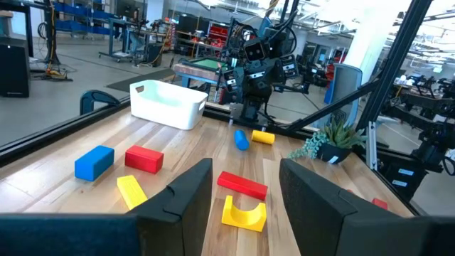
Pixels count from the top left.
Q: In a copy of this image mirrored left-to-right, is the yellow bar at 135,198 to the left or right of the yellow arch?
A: Right.
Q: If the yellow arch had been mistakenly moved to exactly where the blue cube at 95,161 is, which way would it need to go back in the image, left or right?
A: Right.
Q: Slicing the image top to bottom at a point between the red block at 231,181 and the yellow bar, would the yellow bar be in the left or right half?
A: Left.
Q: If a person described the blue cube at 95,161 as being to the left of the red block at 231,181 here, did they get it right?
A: Yes.
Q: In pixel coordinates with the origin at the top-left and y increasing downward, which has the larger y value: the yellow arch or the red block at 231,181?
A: The yellow arch.
